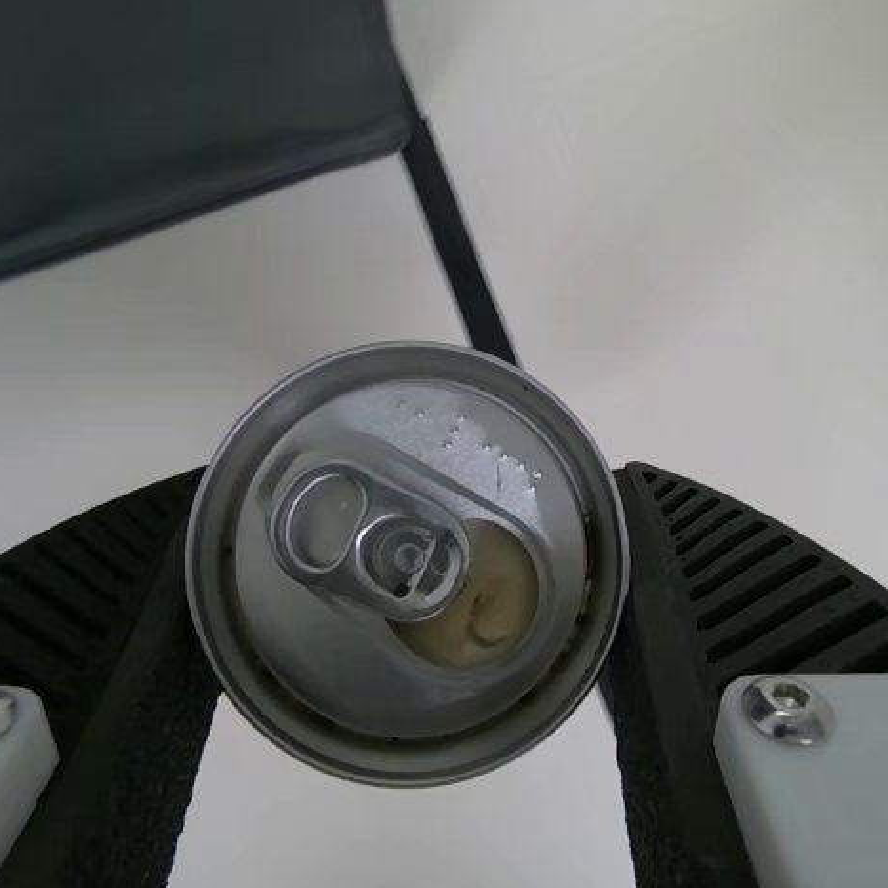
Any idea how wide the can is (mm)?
55 mm
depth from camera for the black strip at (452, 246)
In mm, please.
366 mm
